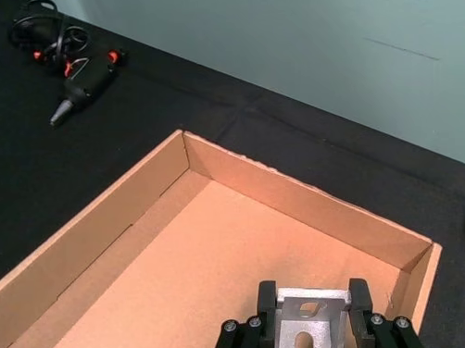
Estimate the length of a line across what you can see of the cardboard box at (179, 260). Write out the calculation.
Physical size ≈ 23.2 cm
Endpoints: (25, 260), (437, 260)
Size in pixels = 437 - 25 = 412 px
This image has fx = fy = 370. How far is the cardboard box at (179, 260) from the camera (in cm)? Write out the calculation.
Distance from the camera = focal length · physical size / size in pixels = 370 · 23.2 / 412 = 20.8 cm
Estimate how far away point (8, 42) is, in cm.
41.5
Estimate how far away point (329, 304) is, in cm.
15.7
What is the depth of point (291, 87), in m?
0.728
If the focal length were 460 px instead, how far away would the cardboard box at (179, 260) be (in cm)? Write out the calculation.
Distance from the camera = focal length · physical size / size in pixels = 460 · 23.2 / 412 = 25.9 cm
